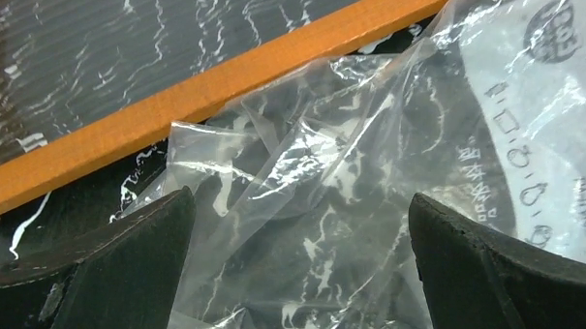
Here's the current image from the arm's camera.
Input: Measure how far the strip at 48,167 is from the gripper's fingertips. A rough figure will do. Tell me briefly.
Output: 0.12 m.
